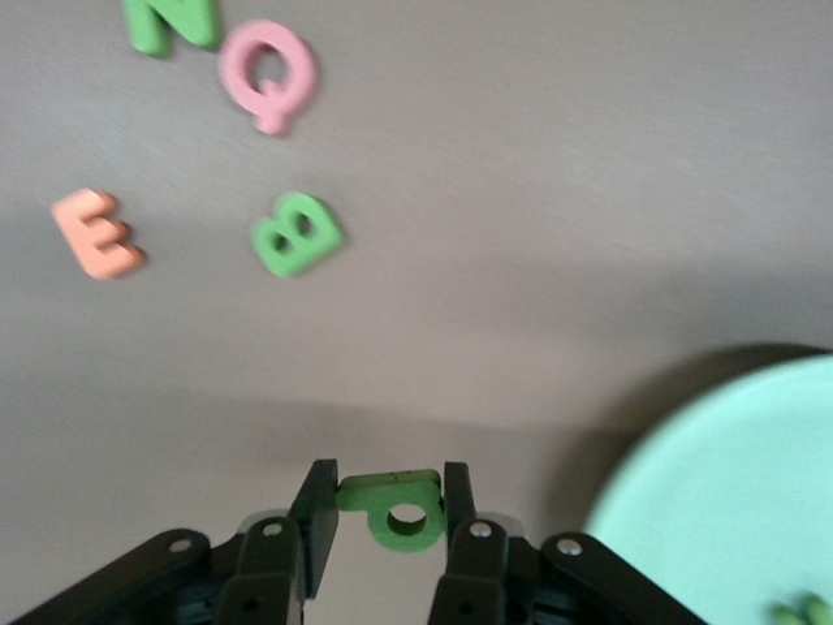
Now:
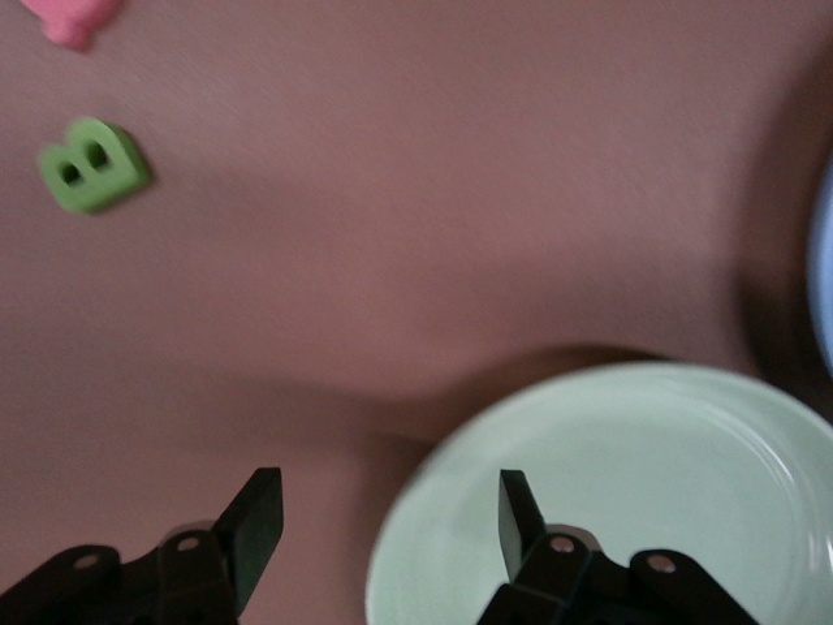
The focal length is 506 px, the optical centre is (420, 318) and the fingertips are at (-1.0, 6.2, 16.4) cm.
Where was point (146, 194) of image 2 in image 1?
[344, 253]
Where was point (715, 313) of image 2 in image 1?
out of view
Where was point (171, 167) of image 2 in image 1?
[363, 227]
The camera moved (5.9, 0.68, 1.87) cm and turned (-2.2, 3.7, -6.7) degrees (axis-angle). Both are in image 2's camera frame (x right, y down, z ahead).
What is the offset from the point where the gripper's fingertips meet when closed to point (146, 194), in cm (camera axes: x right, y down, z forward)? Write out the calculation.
In image 1: (344, 253)
Lens distortion: small
Without the rotation = (344, 253) rotated by (2.2, -3.7, 6.7) degrees = (319, 222)
Parallax in x = 319 - 146 = 173 px
Pixels from centre = 319 - 420 = -101 px
Depth = (focal length × move right - pixels from centre × move ahead) / parallax = (506 × 5.9 - (-101) × 1.87) / 173 = (2985.4 - (-188.87)) / 173 = 3174.27 / 173 = 18.3 cm
Right of the camera ≈ -10.0 cm
Down from the camera ≈ -4.6 cm
Offset = (right, down, depth) - fingertips = (-10.0, -4.6, 18.3) - (-1.0, 6.2, 16.4) = (-9.0, -10.8, 1.9) cm
Between the fingers? no
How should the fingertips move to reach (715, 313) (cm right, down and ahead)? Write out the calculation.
In image 1: out of view, so can't triangulate
Depth by eye ≈ 19.2 cm
Right of the camera = (x - centre x) × depth / focal length = (715 - 420) × 19.2 / 506 = 11.2 cm
Down from the camera = (y - centre y) × depth / focal length = (313 - 318) × 19.2 / 506 = -0.2 cm
Offset = (right, down, depth) - fingertips = (11.2, -0.2, 19.2) - (-1.0, 6.2, 16.4) = (12.2, -6.4, 2.8) cm
Between the fingers? no
